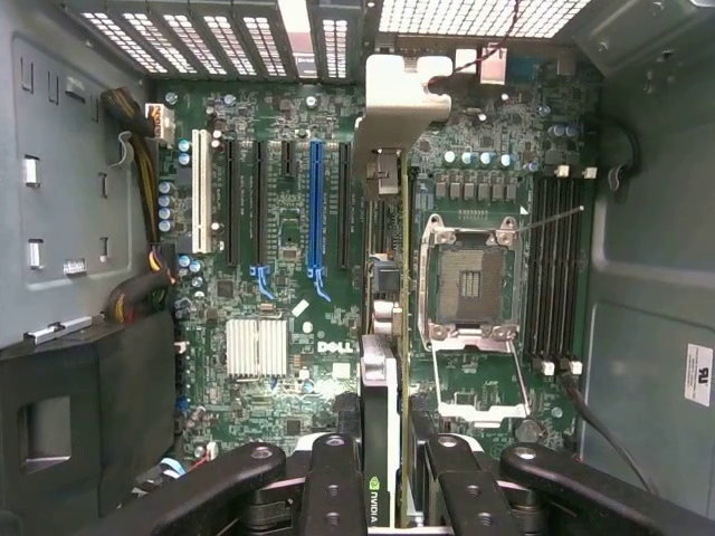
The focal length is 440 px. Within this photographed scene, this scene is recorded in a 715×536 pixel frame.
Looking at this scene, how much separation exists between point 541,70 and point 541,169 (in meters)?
0.070

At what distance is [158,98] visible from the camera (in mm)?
313

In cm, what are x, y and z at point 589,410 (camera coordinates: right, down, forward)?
(17.7, 10.4, 33.1)

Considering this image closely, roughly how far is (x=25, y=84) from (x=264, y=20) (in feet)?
0.375

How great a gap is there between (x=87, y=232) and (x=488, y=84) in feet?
0.871

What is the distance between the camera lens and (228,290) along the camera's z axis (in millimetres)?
326

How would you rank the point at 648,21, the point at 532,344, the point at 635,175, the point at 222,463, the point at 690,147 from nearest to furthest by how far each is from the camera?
the point at 222,463, the point at 648,21, the point at 690,147, the point at 635,175, the point at 532,344

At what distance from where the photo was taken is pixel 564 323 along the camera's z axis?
13.14 inches

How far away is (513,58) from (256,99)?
0.183m

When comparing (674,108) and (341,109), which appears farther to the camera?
(341,109)

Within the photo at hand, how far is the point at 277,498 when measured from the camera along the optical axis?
0.093 m

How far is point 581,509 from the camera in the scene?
3.38 inches

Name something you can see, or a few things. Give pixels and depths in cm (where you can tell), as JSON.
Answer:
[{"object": "green motherboard", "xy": [280, 280], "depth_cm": 32.5}, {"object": "gpu", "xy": [380, 390], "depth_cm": 13.5}, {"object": "perforated wall", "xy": [480, 12]}]

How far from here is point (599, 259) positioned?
32.4 centimetres

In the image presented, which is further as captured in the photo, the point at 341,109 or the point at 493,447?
the point at 493,447

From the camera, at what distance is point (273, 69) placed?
0.954 ft

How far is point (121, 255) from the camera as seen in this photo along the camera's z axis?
28.4 cm

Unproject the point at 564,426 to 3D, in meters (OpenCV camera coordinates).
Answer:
(0.164, 0.120, 0.343)
